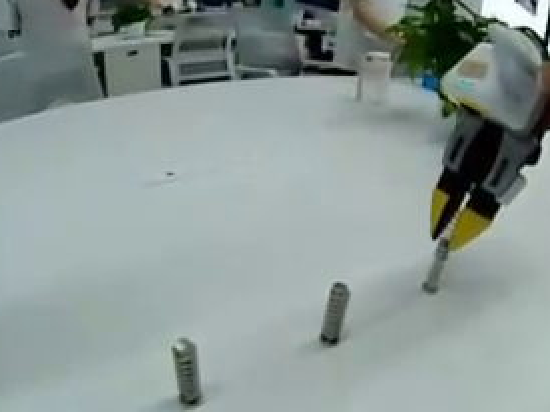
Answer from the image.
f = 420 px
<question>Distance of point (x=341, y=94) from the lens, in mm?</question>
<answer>1205</answer>
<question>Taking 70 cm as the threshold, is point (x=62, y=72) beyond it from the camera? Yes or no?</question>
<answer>Yes</answer>
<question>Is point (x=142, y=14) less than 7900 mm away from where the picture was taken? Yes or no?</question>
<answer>Yes</answer>
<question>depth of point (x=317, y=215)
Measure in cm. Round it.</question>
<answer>53</answer>
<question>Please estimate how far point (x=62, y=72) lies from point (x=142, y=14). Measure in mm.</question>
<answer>2351</answer>
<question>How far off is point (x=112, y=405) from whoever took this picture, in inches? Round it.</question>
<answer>10</answer>
